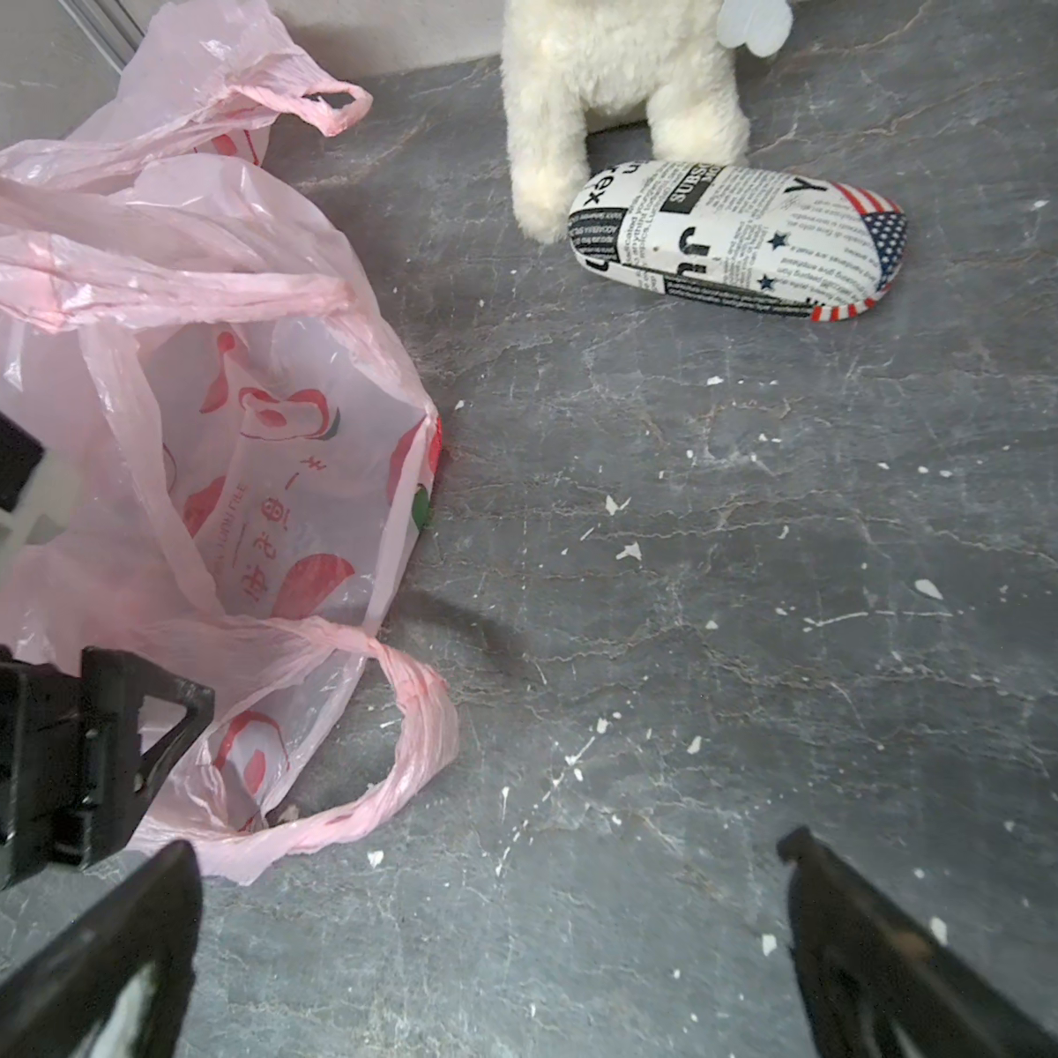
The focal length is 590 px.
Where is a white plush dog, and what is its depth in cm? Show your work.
Pixel: (597, 56)
Edges: (507, 123), (738, 102)
Span in pixels = √((738 - 507)² + (123 - 102)²) = 232 px
True span ≈ 11.8 cm
Distance = focal length × true span / span in pixels = 590 × 11.8 / 232 = 30.0 cm
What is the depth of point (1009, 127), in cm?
27.8
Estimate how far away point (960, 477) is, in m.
0.230
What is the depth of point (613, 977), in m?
0.210
